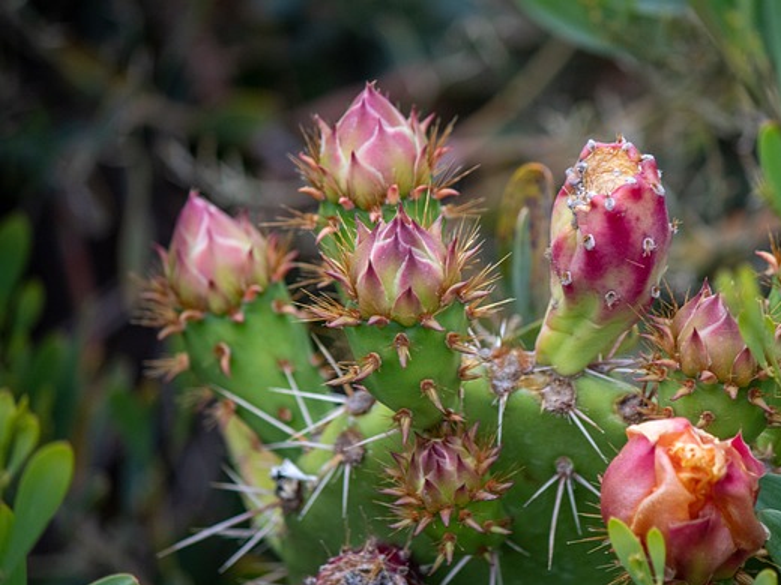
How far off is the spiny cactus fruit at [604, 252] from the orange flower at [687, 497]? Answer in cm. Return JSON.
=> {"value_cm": 6.5}
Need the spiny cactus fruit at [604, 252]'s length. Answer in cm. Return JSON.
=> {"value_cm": 5.4}
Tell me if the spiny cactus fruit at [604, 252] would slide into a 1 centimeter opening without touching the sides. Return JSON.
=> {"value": false}
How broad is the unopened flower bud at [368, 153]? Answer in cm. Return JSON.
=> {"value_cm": 2.7}
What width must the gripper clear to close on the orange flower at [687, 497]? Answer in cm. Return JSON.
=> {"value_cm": 3.6}
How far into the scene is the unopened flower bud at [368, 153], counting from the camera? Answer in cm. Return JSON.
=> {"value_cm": 44.3}
